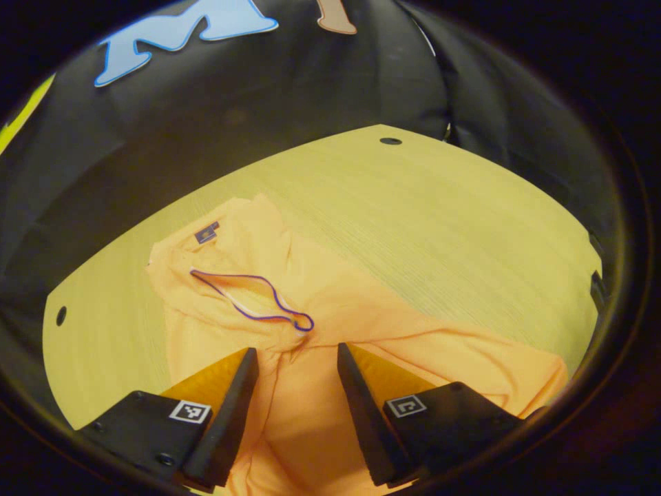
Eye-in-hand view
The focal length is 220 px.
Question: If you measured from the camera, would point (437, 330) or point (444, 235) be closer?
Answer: Point (437, 330)

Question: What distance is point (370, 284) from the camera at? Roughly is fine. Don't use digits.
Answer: Twenty centimetres

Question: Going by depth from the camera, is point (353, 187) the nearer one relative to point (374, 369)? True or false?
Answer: False

